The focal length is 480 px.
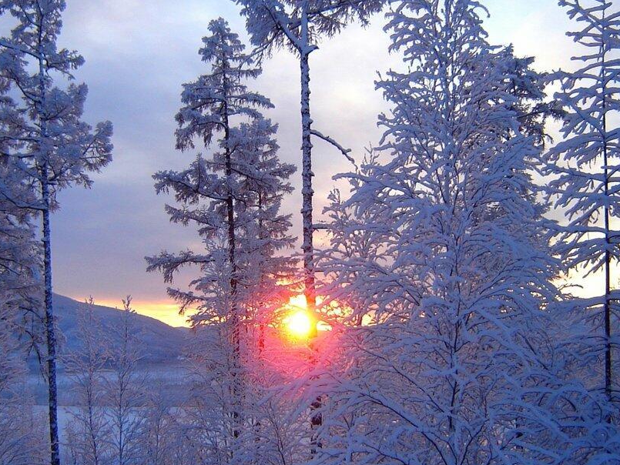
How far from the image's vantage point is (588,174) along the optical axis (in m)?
8.24

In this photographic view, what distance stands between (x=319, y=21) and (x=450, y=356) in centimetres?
956

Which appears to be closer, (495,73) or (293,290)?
(495,73)

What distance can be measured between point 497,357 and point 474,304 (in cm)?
88

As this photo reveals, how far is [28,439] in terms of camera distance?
1617cm

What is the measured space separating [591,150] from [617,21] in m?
2.15

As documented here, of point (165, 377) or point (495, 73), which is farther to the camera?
point (165, 377)

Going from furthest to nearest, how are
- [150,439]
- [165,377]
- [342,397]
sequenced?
[165,377], [150,439], [342,397]

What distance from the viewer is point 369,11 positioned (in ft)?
40.7

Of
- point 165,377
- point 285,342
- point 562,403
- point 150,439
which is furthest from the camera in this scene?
point 165,377

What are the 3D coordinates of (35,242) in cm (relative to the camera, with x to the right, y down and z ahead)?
(-1146, 47, 1999)

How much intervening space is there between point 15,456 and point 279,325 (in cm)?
1022

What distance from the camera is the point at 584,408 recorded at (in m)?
6.82

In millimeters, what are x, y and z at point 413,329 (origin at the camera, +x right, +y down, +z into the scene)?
(1420, 1342, 6567)

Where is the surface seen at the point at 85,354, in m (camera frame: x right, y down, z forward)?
(-7.30, 3.98, 15.30)

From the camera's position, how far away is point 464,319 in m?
6.10

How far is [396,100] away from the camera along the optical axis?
712cm

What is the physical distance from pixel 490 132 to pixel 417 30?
179 centimetres

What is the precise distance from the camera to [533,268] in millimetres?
6213

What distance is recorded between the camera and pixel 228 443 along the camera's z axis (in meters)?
13.3

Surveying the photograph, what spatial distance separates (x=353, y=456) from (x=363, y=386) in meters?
1.12

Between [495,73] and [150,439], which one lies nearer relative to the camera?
[495,73]

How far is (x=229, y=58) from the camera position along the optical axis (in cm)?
1868
